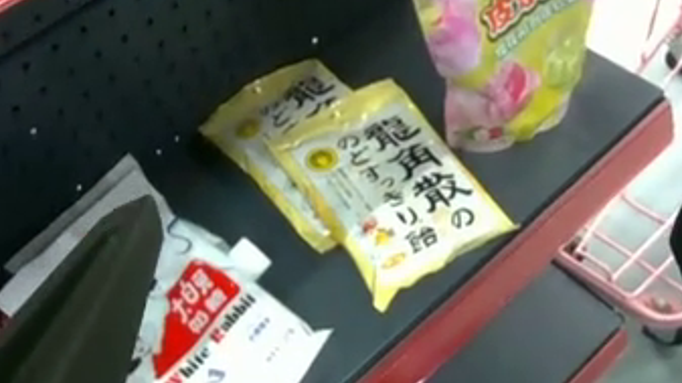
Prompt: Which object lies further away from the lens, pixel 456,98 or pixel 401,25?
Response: pixel 401,25

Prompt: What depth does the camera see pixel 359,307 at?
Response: around 508 mm

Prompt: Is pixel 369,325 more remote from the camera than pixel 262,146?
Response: no

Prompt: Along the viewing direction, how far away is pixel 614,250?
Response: around 1031 mm

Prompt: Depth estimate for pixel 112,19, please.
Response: around 519 mm

